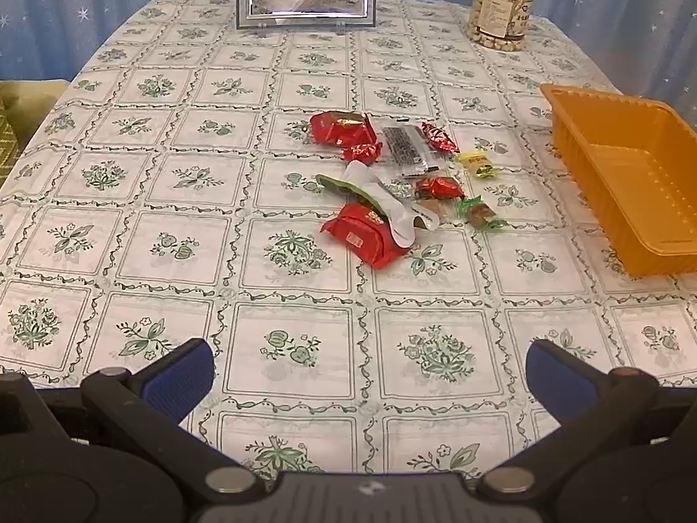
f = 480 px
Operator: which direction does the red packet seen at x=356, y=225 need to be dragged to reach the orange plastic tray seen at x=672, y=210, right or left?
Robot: right
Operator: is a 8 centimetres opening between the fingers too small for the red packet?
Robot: No.
